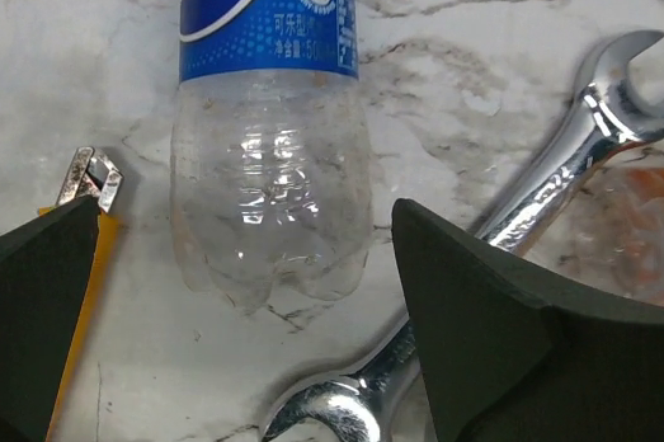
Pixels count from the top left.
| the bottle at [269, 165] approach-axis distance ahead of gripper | 0.9 cm |
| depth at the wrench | 18.5 cm |
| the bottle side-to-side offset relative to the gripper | right: 0.8 cm |
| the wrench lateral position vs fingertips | right: 4.0 cm |
